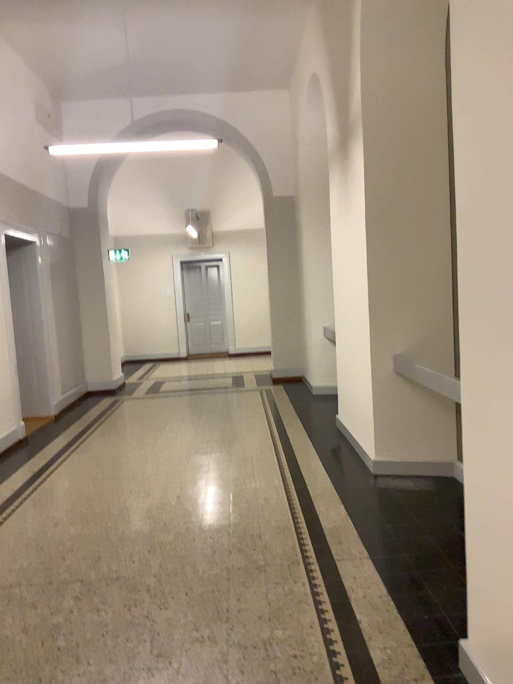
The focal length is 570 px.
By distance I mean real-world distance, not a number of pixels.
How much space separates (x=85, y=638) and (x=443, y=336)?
3206mm

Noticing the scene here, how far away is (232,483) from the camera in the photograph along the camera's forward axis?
4375mm

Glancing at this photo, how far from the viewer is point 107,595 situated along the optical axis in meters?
2.93

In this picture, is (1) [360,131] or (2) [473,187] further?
(1) [360,131]

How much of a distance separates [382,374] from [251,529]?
1673 mm

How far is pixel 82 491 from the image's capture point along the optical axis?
169 inches

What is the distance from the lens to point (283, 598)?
279 cm

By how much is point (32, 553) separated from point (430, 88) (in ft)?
13.7

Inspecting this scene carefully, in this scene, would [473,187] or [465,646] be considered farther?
[465,646]

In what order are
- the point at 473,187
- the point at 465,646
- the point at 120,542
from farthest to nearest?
1. the point at 120,542
2. the point at 465,646
3. the point at 473,187

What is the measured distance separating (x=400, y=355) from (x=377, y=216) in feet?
3.63

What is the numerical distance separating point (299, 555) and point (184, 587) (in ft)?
2.22

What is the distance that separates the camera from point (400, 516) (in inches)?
144

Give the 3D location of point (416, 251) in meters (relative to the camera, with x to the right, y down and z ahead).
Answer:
(1.24, -0.64, 4.38)

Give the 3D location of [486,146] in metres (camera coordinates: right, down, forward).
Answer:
(0.73, -0.59, 1.80)

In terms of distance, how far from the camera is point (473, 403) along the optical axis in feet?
6.71

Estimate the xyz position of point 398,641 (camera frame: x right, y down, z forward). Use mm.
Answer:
(599, 1286, 2383)

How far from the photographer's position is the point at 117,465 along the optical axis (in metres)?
4.77

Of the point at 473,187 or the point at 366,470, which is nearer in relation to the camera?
the point at 473,187

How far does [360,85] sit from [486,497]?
3512 millimetres

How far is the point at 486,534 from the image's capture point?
6.50 feet

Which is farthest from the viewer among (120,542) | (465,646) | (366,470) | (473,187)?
(366,470)

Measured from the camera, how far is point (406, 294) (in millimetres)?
4426
